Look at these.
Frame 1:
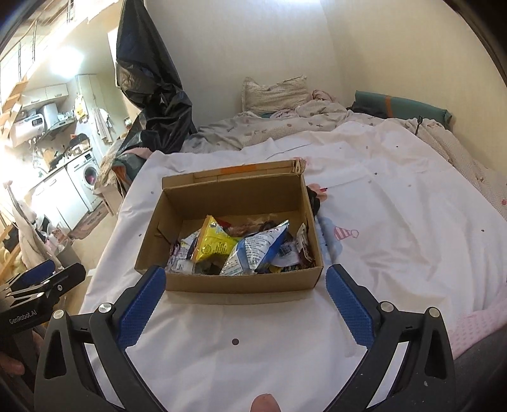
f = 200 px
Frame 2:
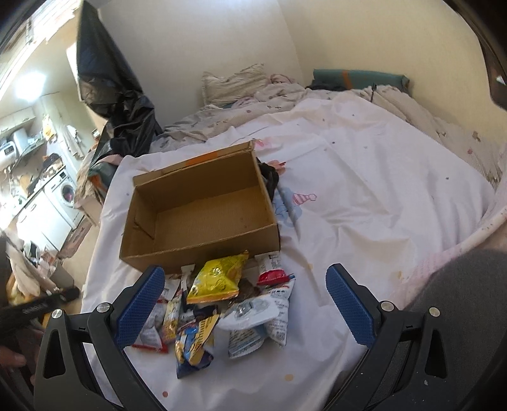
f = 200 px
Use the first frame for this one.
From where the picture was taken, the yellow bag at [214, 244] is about 0.304 meters away.
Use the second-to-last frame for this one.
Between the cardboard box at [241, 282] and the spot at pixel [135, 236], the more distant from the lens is the spot at pixel [135, 236].
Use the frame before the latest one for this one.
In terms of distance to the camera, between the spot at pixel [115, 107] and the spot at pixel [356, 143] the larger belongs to the spot at pixel [115, 107].
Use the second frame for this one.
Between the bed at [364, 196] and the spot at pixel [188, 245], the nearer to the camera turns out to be the bed at [364, 196].
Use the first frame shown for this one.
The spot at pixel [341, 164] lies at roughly 0.553 meters from the camera.
